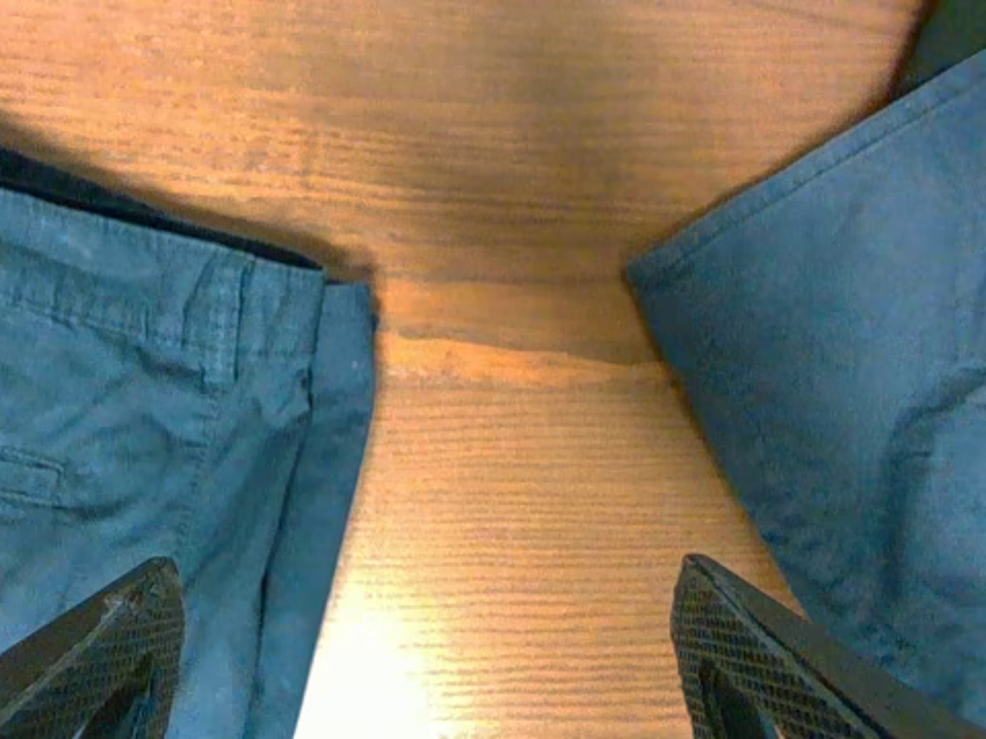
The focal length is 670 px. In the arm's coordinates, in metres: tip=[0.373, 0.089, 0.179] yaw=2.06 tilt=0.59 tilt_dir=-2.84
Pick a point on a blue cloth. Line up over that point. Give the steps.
Blue cloth: pixel (865, 300)
Going straight down, the gripper lands at: (369, 515)
Offset right in the picture ≈ 0.226 m
Offset up in the picture ≈ 0.099 m
Picture right, in the arm's axes = (cos(yaw), sin(yaw)) = (cos(2.06), sin(2.06)) = (-0.470, 0.883)
Picture up, in the arm's axes = (-sin(yaw), cos(yaw)) = (-0.883, -0.470)
Move = offset right × picture right + offset up × picture up = 0.226 × (-0.470, 0.883) + 0.099 × (-0.883, -0.470) = (-0.194, 0.153) m
New position = tip + move = (0.373, 0.089) + (-0.194, 0.153) = (0.179, 0.242) m
Length of the move = √((-0.194)² + 0.153²) = 0.247 m
Lined up before moving (within 0.02 m)? 0.247 ≥ 0.02, so no
